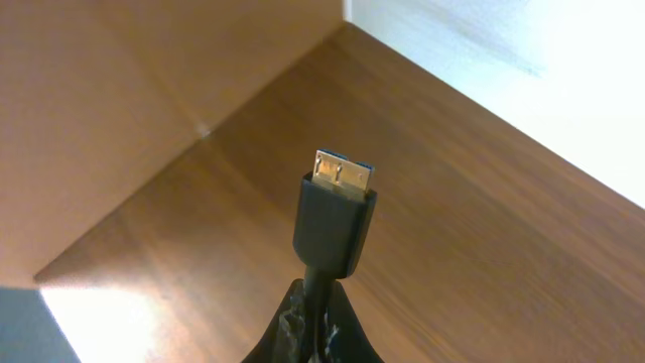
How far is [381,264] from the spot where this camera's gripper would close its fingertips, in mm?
461

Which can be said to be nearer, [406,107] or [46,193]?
[46,193]

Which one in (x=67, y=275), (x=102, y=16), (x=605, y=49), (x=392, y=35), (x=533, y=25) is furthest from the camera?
(x=392, y=35)

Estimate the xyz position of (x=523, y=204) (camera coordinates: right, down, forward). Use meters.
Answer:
(0.345, 0.038, 0.560)

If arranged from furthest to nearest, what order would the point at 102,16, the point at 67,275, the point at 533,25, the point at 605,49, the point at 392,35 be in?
1. the point at 392,35
2. the point at 67,275
3. the point at 533,25
4. the point at 605,49
5. the point at 102,16

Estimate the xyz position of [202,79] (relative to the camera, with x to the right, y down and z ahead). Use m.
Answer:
(-0.208, -0.177, 0.558)

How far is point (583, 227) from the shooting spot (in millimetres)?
537

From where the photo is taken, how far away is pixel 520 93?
0.563 metres

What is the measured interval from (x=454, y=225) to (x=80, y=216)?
636 millimetres

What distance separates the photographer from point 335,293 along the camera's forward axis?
3.26 inches

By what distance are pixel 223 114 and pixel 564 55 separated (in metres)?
0.581

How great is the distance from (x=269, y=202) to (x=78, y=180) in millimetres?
301

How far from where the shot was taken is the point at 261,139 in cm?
64.6

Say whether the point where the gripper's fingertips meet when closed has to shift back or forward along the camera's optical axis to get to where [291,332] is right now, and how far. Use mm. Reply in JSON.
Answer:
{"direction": "back", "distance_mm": 30}

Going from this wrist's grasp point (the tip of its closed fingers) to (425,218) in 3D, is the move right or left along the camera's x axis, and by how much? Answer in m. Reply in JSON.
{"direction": "right", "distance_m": 0.177}

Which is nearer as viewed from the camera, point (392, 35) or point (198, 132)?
point (198, 132)

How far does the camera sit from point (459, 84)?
0.653 meters

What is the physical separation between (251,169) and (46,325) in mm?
417

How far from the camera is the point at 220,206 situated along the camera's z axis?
0.594 metres

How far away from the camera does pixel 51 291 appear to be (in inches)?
21.69

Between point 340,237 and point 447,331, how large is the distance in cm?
49.4

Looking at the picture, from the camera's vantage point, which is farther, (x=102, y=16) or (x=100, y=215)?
(x=100, y=215)

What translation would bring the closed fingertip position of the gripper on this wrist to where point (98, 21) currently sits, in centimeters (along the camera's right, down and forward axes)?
(-27.0, -22.7, 29.4)

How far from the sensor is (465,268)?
523mm

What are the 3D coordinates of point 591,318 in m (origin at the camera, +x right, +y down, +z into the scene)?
(0.400, 0.203, 0.483)

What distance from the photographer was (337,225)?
8.1 cm

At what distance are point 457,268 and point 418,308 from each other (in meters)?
0.090
